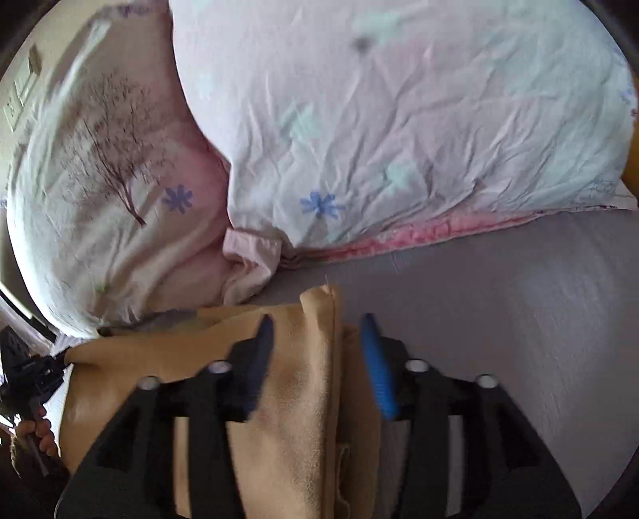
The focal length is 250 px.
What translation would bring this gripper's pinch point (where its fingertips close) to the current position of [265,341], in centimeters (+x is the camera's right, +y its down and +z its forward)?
(-2.3, -0.3, -3.2)

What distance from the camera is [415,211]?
15.5cm

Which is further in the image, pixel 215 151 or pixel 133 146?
pixel 215 151

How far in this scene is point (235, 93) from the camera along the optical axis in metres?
0.10

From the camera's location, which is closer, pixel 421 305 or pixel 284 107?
pixel 284 107

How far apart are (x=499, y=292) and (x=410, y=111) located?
138 millimetres

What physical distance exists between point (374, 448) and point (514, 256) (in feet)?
0.58

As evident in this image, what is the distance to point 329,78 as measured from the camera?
87 mm

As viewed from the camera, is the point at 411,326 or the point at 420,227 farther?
the point at 420,227

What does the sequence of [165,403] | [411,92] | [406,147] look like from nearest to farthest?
[165,403], [411,92], [406,147]

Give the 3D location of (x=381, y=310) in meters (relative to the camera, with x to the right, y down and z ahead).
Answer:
(0.045, 0.035, 0.170)

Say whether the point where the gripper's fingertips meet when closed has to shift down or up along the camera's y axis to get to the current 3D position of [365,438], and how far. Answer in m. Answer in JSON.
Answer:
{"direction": "down", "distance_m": 0.057}

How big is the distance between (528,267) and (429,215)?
0.10 meters

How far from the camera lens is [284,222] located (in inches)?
6.48

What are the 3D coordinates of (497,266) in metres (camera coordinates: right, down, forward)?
(0.141, 0.005, 0.155)

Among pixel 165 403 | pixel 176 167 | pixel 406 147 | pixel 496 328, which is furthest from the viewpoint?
pixel 176 167

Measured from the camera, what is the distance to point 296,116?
0.341 ft

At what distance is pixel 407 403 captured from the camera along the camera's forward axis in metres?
0.06

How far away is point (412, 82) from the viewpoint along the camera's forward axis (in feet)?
0.27

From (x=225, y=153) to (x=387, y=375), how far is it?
14.1 cm

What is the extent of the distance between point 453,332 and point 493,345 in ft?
0.10

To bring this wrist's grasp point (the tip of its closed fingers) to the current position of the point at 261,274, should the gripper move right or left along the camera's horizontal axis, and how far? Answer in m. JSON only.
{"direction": "left", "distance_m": 0.047}

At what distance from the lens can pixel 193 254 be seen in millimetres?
198

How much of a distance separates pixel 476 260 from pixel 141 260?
0.29 m

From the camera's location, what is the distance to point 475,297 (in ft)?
0.49

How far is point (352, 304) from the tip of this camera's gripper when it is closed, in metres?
0.06

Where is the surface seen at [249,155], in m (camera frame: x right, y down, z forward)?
(-0.039, -0.059, 0.124)
